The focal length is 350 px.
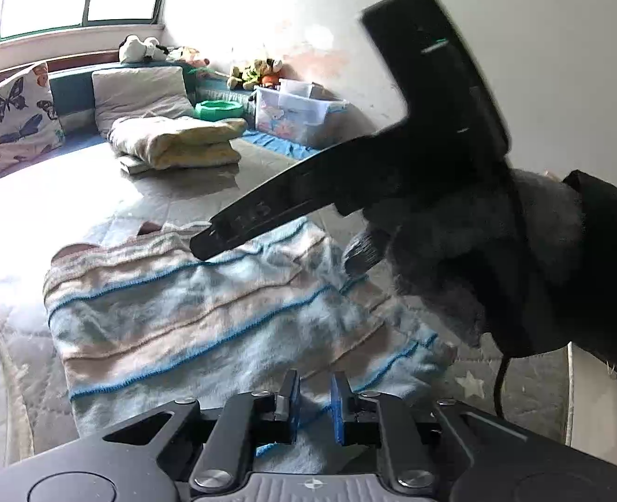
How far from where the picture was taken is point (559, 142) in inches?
47.64

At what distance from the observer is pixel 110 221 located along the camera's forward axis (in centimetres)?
28.9

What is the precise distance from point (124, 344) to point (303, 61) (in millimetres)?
1941

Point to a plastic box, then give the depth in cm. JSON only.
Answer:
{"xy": [299, 111], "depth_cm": 159.1}

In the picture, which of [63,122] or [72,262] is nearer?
[72,262]

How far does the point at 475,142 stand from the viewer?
0.114m

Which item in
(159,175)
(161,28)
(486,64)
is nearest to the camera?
(159,175)

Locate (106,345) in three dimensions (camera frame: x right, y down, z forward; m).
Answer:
(-0.112, 0.049, 0.161)

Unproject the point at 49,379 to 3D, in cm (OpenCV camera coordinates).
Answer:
(-15.8, 7.1, 15.2)

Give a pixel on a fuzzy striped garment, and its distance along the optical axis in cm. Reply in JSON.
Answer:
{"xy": [201, 312], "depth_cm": 19.3}

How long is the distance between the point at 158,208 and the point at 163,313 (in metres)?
0.172

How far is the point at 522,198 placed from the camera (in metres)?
0.122

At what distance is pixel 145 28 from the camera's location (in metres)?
2.160

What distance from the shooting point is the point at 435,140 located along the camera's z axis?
0.119 meters

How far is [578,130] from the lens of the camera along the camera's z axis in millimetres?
1130

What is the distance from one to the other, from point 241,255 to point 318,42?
1.821 metres

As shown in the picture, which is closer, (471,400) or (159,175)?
(471,400)

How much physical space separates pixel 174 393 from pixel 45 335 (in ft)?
0.378

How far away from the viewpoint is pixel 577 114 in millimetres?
1105
